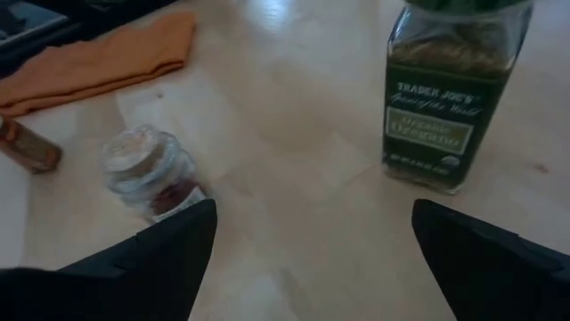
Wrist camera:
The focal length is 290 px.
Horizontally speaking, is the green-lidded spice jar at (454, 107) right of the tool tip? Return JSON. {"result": true}
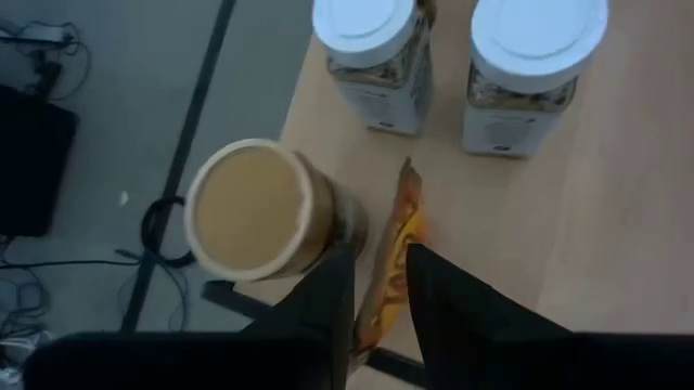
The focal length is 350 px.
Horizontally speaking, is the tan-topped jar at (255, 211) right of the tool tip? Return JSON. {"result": false}
